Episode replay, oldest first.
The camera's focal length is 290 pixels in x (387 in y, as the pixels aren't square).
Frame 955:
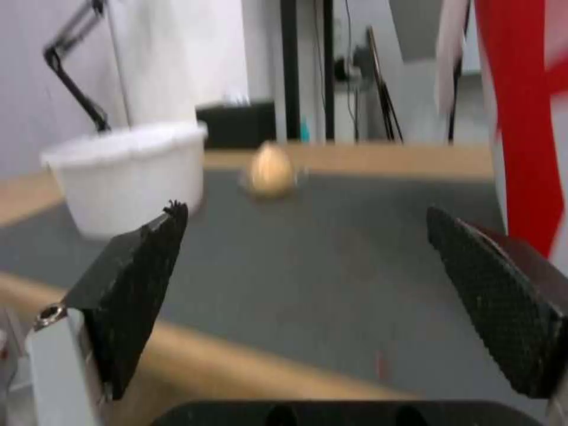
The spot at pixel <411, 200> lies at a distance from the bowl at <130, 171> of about 40.7 centimetres.
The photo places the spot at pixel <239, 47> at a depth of 89.7 centimetres.
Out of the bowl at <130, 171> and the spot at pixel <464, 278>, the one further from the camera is the bowl at <130, 171>.
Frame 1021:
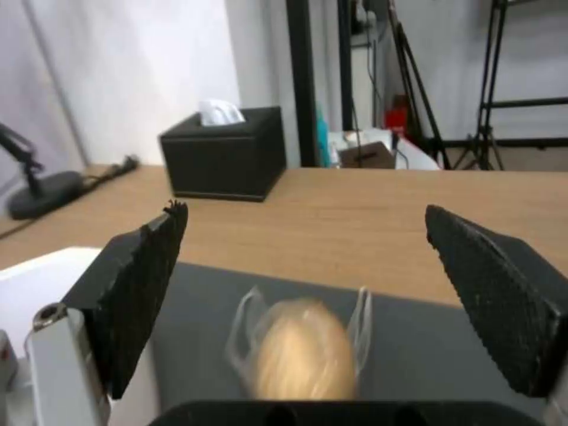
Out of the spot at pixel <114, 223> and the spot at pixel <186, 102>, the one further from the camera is the spot at pixel <186, 102>.
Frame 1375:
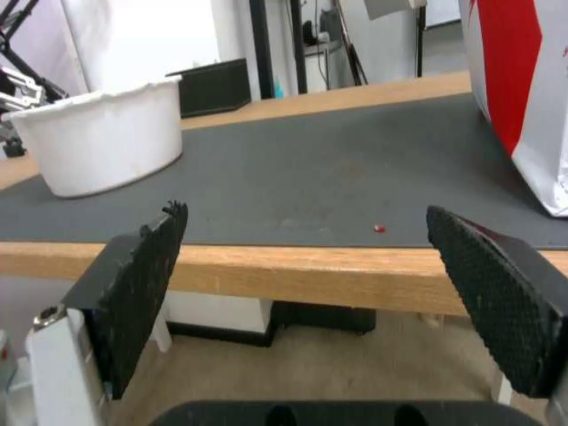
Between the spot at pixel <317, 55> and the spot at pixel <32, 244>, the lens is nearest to the spot at pixel <32, 244>.
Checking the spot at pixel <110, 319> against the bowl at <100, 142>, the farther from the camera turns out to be the bowl at <100, 142>.
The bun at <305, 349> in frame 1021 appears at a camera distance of 19.9 centimetres.
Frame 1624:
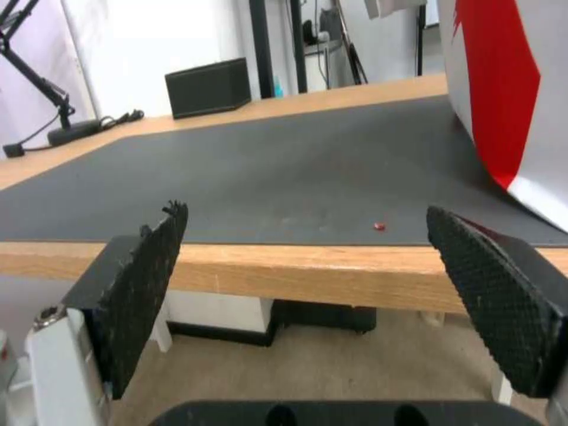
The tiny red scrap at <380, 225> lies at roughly 25.0 centimetres from the camera.
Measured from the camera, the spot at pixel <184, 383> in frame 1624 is 115.4 centimetres away.
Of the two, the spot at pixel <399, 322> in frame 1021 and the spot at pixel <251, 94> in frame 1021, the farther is the spot at pixel <251, 94> in frame 1021.
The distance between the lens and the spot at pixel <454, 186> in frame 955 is 49.1 centimetres.
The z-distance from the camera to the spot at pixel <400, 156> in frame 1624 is 35.3 centimetres.
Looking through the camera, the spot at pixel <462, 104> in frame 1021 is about 253.9 centimetres away.
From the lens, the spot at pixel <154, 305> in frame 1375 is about 9.8 centimetres away.
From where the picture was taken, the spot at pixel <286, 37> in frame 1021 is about 80.9 centimetres away.
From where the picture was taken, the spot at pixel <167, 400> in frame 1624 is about 110.9 centimetres away.
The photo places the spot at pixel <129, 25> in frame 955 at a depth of 103.0 centimetres.
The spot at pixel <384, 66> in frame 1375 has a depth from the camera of 293.0 centimetres.
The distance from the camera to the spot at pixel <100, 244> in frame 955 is 43.2 centimetres.
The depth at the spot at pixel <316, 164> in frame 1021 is 75.5 centimetres.
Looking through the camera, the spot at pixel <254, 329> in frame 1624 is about 122.3 centimetres away.
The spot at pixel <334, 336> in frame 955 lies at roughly 25.9 centimetres from the camera.
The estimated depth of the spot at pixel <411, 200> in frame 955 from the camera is 45.4 centimetres.
